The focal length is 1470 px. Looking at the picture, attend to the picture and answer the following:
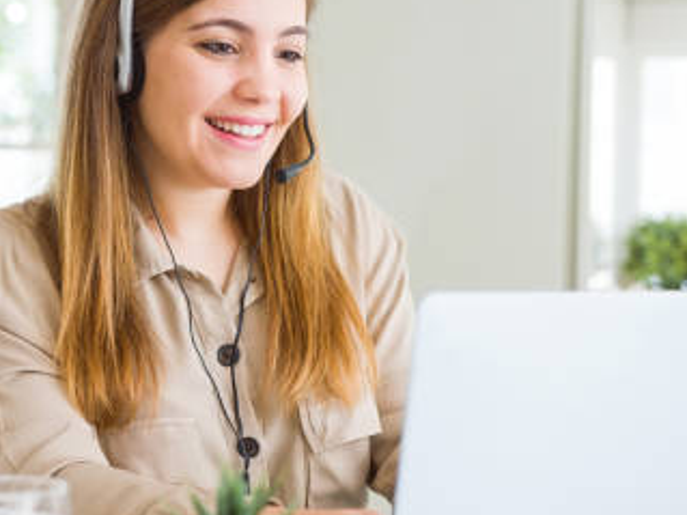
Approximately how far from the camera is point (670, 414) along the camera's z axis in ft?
3.40

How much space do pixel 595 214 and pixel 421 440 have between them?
66.4 inches

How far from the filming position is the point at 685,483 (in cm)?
105

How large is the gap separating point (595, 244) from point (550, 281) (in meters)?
0.14

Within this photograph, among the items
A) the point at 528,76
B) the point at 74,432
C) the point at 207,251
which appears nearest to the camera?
the point at 74,432

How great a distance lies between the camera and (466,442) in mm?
948

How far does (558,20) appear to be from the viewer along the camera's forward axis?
8.11 feet

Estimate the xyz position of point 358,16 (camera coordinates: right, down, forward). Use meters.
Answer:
(0.03, -0.41, 2.53)

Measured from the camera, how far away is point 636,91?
3029 millimetres

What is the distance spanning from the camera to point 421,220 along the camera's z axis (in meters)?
2.52

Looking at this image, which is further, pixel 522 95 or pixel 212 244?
pixel 522 95

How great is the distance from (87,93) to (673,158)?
1.76m

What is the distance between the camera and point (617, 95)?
2960 mm

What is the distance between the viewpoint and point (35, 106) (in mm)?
4171

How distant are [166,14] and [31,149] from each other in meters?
1.39

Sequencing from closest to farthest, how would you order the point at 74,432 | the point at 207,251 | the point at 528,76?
the point at 74,432
the point at 207,251
the point at 528,76

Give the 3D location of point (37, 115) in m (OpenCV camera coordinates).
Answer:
(-0.87, -0.41, 4.21)

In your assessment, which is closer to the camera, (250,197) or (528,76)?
(250,197)

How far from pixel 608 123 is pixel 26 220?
1462 mm

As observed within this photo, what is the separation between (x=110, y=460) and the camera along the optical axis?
147cm

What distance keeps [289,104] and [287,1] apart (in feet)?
0.35

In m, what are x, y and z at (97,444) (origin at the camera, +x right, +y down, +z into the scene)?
(-0.23, 0.18, 1.37)
